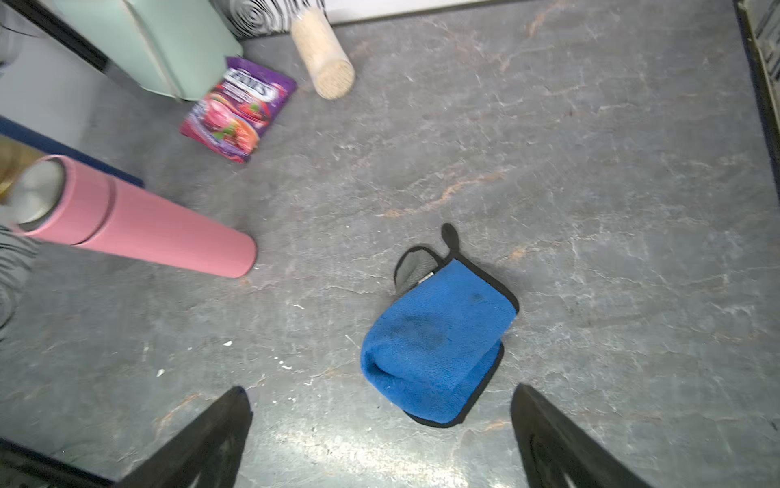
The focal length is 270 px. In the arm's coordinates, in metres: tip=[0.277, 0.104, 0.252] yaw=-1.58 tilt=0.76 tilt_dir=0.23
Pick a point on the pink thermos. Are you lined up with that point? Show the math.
Pink thermos: at (147, 232)
Spot straight below the gripper: (426, 349)
Gap right in the image: about -0.259 m
Gap up in the image: about 0.103 m
Image right, in the arm's axes = (cos(yaw), sin(yaw)) = (cos(-1.58), sin(-1.58)) = (-0.009, -1.000)
Image up, in the arm's axes = (-sin(yaw), cos(yaw)) = (1.000, -0.009)
Move = gap right * image right + gap up * image up = -0.259 * (-0.009, -1.000) + 0.103 * (1.000, -0.009) = (0.105, 0.258) m
Target = tip + move = (0.277, 0.104) + (0.105, 0.258) = (0.382, 0.362) m
Length of the move = sqrt(0.105^2 + 0.258^2) = 0.279 m
Lined up (within 0.02 m)? 0.279 >= 0.02, so no
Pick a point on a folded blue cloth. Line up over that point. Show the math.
Folded blue cloth: at (435, 342)
Spot straight below the gripper: (426, 349)
Gap right in the image: about 0.009 m
Gap up in the image: about 0.007 m
Image right, in the arm's axes = (cos(yaw), sin(yaw)) = (cos(-1.58), sin(-1.58)) = (-0.009, -1.000)
Image up, in the arm's axes = (-sin(yaw), cos(yaw)) = (1.000, -0.009)
Move = gap right * image right + gap up * image up = 0.009 * (-0.009, -1.000) + 0.007 * (1.000, -0.009) = (0.007, -0.009) m
Target = tip + move = (0.277, 0.104) + (0.007, -0.009) = (0.284, 0.095) m
Length of the move = sqrt(0.007^2 + (-0.009)^2) = 0.011 m
Already lined up (within 0.02 m)? 0.011 < 0.02, so yes
